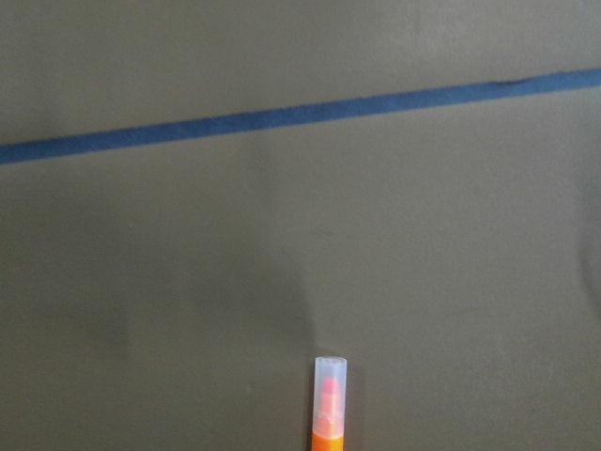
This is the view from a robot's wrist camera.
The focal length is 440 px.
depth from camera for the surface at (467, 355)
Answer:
22.7 cm
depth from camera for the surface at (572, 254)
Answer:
23.1 cm
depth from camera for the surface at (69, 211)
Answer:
22.2 cm
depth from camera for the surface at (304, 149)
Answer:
22.8 cm
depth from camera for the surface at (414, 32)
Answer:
23.2 cm
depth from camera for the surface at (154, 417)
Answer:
21.9 cm
